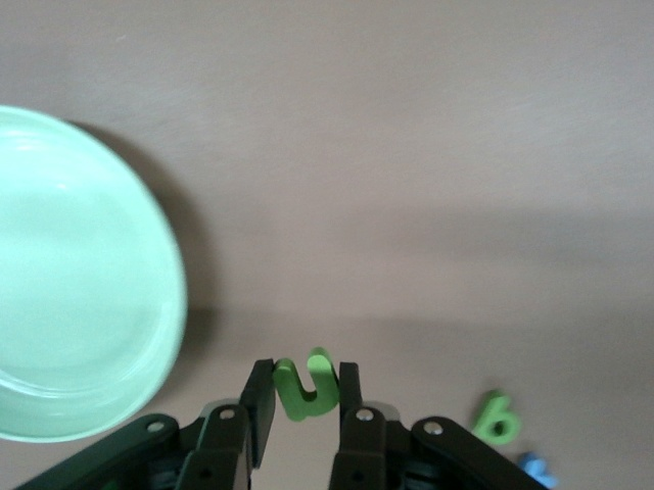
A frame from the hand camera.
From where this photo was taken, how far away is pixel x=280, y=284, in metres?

Depth: 0.246 m.

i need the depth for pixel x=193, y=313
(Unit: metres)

Roughly 0.251 m from the viewpoint.

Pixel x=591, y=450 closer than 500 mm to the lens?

Yes.

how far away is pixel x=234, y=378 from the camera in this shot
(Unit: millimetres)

258 mm, roughly.

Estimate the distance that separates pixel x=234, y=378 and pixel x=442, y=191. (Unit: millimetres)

roughly 177 mm

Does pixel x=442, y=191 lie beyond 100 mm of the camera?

Yes.

